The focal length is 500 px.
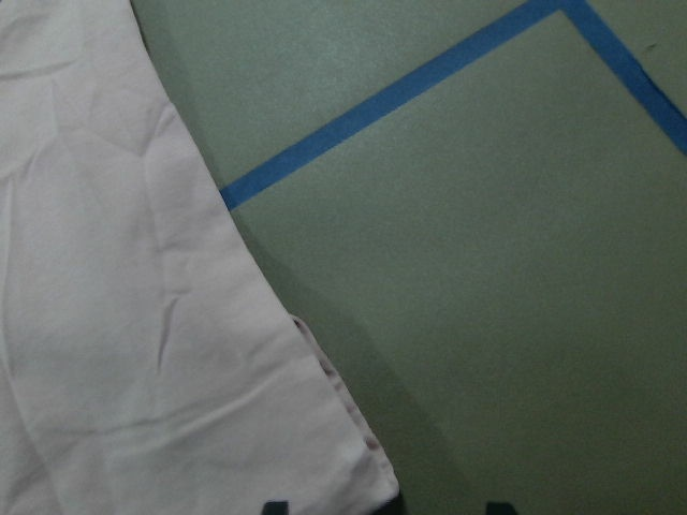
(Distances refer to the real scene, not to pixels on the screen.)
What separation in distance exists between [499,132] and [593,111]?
1.35 inches

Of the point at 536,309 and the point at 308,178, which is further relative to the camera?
the point at 308,178

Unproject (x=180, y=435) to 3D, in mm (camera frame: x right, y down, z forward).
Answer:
(-59, 65, 179)

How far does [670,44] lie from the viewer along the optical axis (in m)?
0.18

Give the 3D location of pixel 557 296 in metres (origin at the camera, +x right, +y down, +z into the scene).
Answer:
(0.073, 0.014, 0.171)

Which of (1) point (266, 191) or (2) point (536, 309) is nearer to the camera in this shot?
(2) point (536, 309)

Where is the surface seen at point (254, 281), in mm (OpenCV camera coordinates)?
(-34, 10, 185)

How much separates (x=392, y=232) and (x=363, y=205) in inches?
0.60

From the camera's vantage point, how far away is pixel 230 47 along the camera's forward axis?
210 mm

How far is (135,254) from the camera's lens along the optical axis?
0.616ft

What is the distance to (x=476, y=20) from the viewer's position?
0.20 meters

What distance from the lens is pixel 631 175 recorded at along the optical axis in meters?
0.18

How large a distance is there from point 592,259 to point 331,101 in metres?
0.11

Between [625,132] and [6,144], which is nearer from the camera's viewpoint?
[625,132]

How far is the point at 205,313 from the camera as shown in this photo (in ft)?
0.61

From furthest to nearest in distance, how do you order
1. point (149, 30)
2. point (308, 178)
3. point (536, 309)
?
1. point (149, 30)
2. point (308, 178)
3. point (536, 309)

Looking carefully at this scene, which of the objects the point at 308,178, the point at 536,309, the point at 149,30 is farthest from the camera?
the point at 149,30

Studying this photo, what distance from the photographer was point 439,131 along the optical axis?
0.19m

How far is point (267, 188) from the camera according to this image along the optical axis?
0.20 metres

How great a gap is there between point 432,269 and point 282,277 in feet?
0.18

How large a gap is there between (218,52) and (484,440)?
185mm

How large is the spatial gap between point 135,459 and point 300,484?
61 millimetres

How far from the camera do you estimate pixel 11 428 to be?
188 mm
